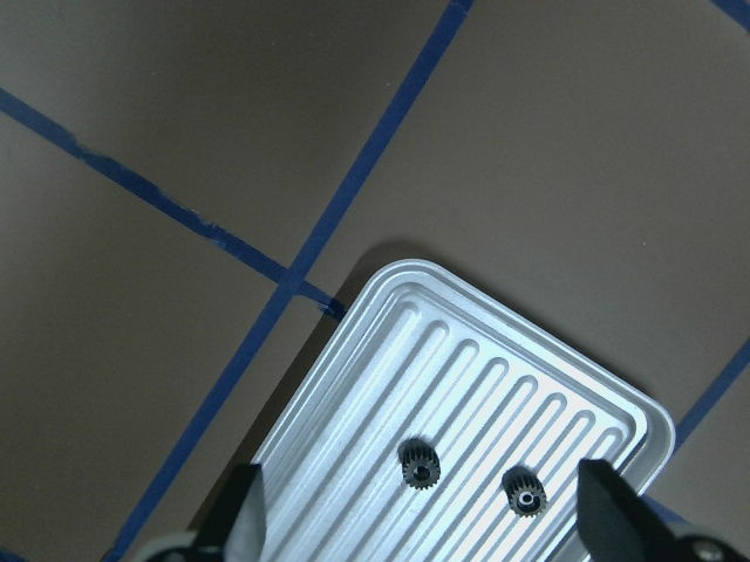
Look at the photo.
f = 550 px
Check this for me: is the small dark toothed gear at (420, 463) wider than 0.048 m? no
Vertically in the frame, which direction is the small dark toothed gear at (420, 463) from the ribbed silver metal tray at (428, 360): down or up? down
